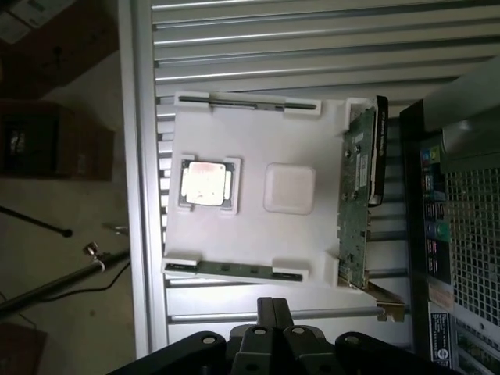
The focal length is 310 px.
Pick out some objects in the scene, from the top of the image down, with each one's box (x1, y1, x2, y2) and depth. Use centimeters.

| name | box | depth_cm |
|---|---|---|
| brown cardboard box | [0, 0, 119, 88] | 102.3 |
| computer case | [399, 57, 500, 374] | 25.7 |
| white plastic tray | [162, 92, 374, 288] | 32.3 |
| brown cardboard box | [0, 100, 114, 180] | 96.9 |
| green circuit board card | [338, 108, 377, 289] | 26.8 |
| black metal tripod | [0, 206, 73, 238] | 122.0 |
| black metal tripod | [0, 249, 130, 321] | 53.1 |

